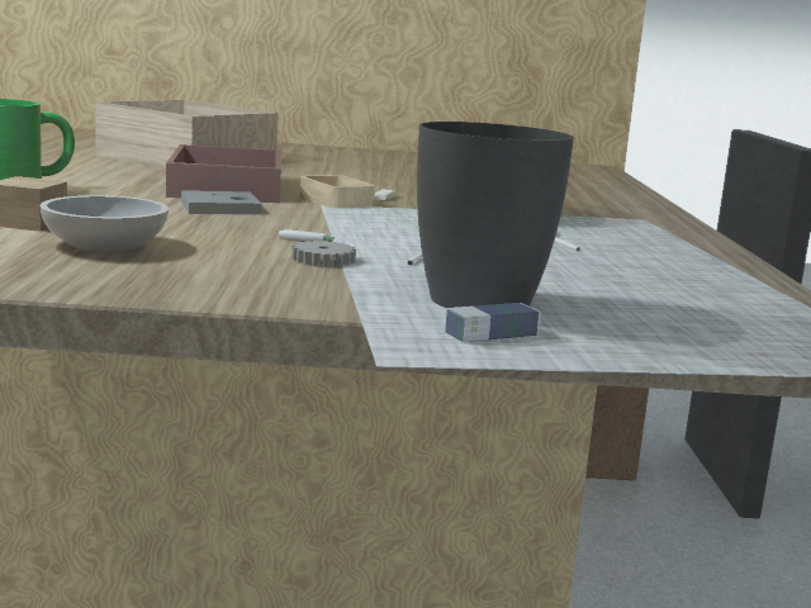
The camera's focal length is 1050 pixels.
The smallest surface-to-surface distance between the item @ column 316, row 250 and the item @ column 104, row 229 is 94 mm.
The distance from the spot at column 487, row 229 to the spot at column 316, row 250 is 175 mm.
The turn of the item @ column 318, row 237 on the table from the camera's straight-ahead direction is 83 degrees.
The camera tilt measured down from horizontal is 15 degrees.
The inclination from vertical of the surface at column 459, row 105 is 0 degrees.
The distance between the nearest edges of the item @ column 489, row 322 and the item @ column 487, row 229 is 18 mm.
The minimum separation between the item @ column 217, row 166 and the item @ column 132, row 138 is 11 mm.
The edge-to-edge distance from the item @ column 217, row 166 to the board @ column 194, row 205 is 6 mm.
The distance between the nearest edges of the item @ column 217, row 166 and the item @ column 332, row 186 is 20 mm.
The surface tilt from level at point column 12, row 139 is 90 degrees.
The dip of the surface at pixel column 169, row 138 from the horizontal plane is 90 degrees.
